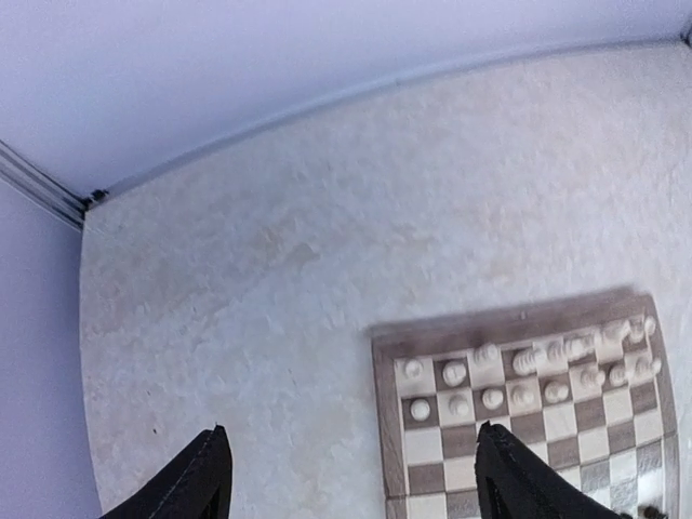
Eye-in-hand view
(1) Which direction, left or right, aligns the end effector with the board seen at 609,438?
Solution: Right.
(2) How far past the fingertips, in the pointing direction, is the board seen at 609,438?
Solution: 3.9 in.
